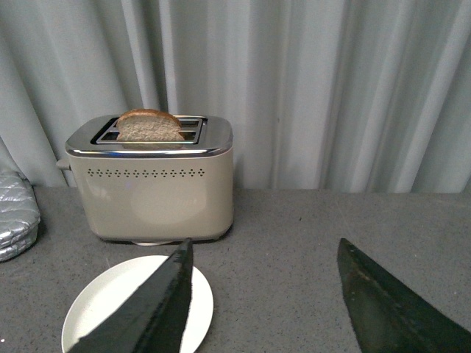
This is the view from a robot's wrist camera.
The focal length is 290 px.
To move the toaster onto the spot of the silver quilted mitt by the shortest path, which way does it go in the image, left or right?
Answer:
left
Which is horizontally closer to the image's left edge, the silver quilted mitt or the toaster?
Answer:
the silver quilted mitt
